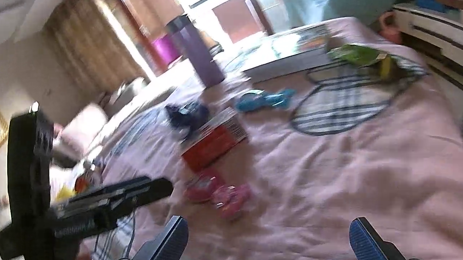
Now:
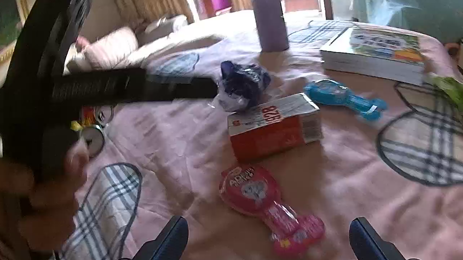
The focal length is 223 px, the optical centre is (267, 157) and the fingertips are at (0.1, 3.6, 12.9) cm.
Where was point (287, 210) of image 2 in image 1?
[226, 187]
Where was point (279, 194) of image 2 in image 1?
[222, 180]
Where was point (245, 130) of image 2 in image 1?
[189, 147]
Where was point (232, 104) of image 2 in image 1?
[179, 134]
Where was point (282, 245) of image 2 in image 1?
[224, 209]
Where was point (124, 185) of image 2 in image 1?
[123, 221]
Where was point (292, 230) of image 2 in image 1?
[230, 197]
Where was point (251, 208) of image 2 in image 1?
[204, 196]
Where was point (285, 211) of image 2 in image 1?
[224, 188]
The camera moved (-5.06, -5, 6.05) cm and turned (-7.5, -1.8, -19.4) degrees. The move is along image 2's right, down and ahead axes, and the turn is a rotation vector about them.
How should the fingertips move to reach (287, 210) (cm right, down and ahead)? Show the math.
Match in image 1: (226, 187)
Lens distortion: small
Corrected for the turn = (226, 187) rotated by (7.5, 1.8, 19.4) degrees = (231, 144)
Parallax in y = 144 − 210 = -66 px
Pixels from centre = 144 − 157 = -13 px
Depth = (focal length × move down − pixels from centre × move ahead) ÷ parallax = (223 × (-5) − (-13) × 6.05) ÷ (-66) = (-1115 − (-78.65)) ÷ (-66) = -1036.35 ÷ (-66) = 15.7 cm
Right of the camera = (x − centre x) × depth ÷ focal length = (287 − 267) × 15.7 ÷ 223 = 1.4 cm
Down from the camera = (y − centre y) × depth ÷ focal length = (210 − 157) × 15.7 ÷ 223 = 3.7 cm
Offset = (right, down, depth) − fingertips = (1.4, 3.7, 15.7) − (0.1, 3.6, 12.9) = (1.3, 0.1, 2.8) cm
Between the fingers? no
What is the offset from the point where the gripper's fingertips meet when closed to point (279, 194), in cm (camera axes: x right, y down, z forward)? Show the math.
Match in image 1: (222, 180)
Lens distortion: small
Corrected for the turn = (222, 180) rotated by (7.5, 1.8, 19.4) degrees = (229, 136)
Parallax in y = 136 − 194 = -58 px
Pixels from centre = 136 − 157 = -21 px
Depth = (focal length × move down − pixels from centre × move ahead) ÷ parallax = (223 × (-5) − (-21) × 6.05) ÷ (-58) = (-1115 − (-127.05)) ÷ (-58) = -987.95 ÷ (-58) = 17.0 cm
Right of the camera = (x − centre x) × depth ÷ focal length = (279 − 267) × 17.0 ÷ 223 = 0.9 cm
Down from the camera = (y − centre y) × depth ÷ focal length = (194 − 157) × 17.0 ÷ 223 = 2.8 cm
Offset = (right, down, depth) − fingertips = (0.9, 2.8, 17.0) − (0.1, 3.6, 12.9) = (0.8, -0.8, 4.1) cm
Between the fingers? no
